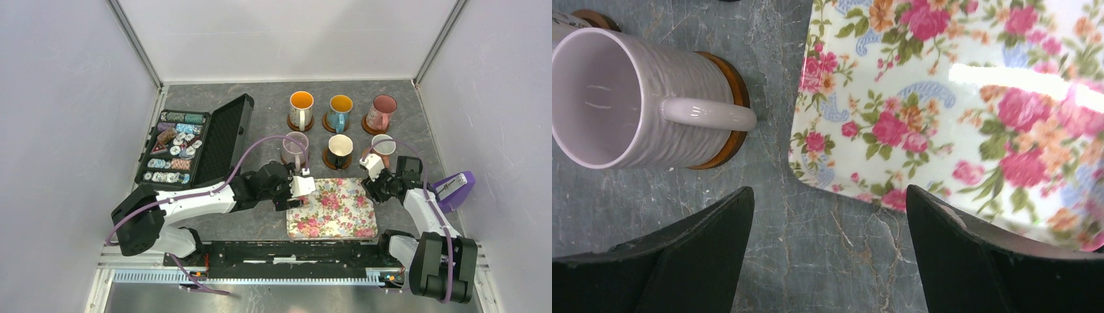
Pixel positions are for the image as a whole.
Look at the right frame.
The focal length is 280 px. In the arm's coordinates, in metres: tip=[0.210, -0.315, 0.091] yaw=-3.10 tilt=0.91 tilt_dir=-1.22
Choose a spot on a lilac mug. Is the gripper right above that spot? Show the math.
Lilac mug: at (618, 98)
Going straight down, the gripper lands at: (864, 177)
Error right in the picture ≈ -0.187 m
Error up in the picture ≈ 0.064 m
Picture right, in the arm's axes = (cos(yaw), sin(yaw)) = (cos(-3.10), sin(-3.10)) = (-0.999, -0.042)
Picture up, in the arm's axes = (-sin(yaw), cos(yaw)) = (0.042, -0.999)
Move = error right · picture right + error up · picture up = -0.187 · (-0.999, -0.042) + 0.064 · (0.042, -0.999) = (0.190, -0.056) m
Target = tip + move = (0.210, -0.315) + (0.190, -0.056) = (0.400, -0.371) m
Distance to move = √(0.190² + (-0.056)²) = 0.198 m
Lined up (within 0.02 m)? 0.198 ≥ 0.02, so no
